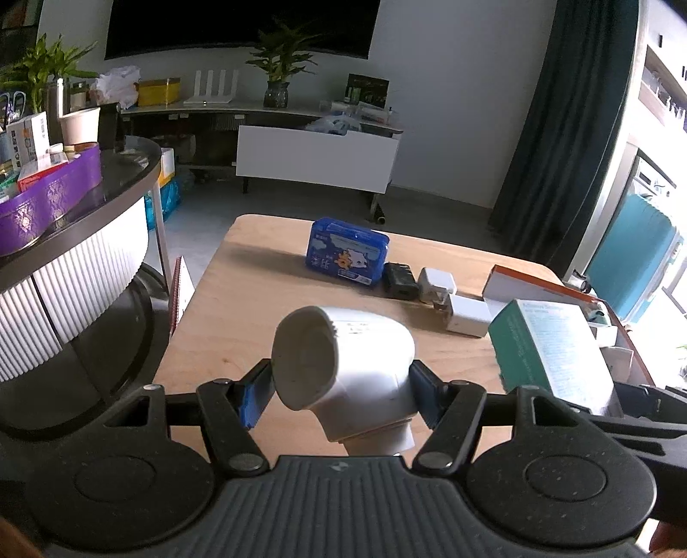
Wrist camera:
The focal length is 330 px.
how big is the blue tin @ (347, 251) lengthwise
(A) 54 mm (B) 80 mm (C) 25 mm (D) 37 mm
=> (B) 80 mm
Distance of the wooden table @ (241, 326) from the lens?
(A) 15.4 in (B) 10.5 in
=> (B) 10.5 in
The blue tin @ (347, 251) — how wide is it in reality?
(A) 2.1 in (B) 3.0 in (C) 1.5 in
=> (A) 2.1 in
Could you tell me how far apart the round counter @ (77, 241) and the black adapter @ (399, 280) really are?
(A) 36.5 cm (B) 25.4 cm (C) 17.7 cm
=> (A) 36.5 cm
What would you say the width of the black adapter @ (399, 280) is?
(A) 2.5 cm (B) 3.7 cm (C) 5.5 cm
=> (B) 3.7 cm
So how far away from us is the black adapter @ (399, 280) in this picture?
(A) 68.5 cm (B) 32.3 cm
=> (B) 32.3 cm
